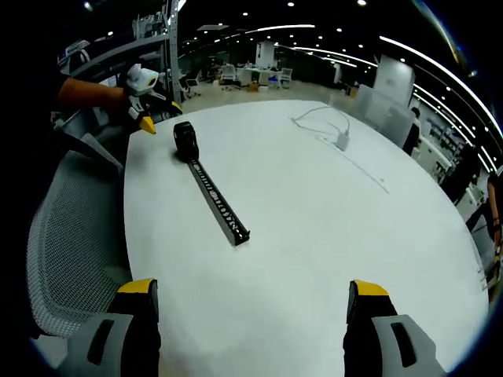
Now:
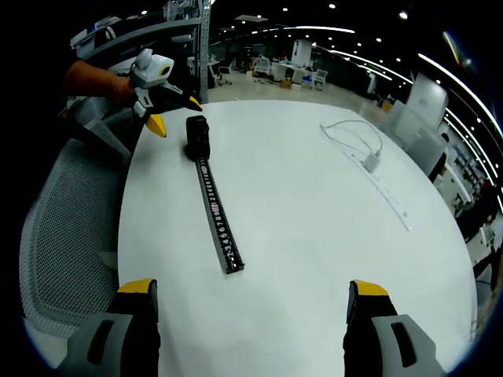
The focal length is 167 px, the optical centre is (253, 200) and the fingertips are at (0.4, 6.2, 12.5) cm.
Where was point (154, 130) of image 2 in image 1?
[146, 129]
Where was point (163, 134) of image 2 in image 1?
[154, 132]
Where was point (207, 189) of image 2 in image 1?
[203, 181]
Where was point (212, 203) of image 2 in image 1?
[210, 191]
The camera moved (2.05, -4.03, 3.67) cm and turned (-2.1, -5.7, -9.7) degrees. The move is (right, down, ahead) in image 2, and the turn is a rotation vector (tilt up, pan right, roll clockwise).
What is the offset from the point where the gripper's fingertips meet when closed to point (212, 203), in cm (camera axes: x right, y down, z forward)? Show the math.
Same point in image 1: (210, 191)
Lens distortion: small
Corrected for the turn = (210, 191) rotated by (2.1, 5.7, 9.7) degrees = (230, 179)
Shift in y = 179 - 203 = -24 px
Pixels from centre = 179 - 200 = -21 px
Depth = (focal length · move down - pixels from centre · move ahead) / shift = (167 · (-4.03) - (-21) · 3.67) / (-24) = (-673.01 - (-77.07)) / (-24) = -595.94 / (-24) = 24.8 cm
Right of the camera ≈ -6.3 cm
Down from the camera ≈ 0.4 cm
From the fingertips = (right, down, depth) - fingertips = (-6.3, 0.4, 24.8) - (0.4, 6.2, 12.5) = (-6.7, -5.8, 12.3) cm
Would closing now pinch that exact spot? no
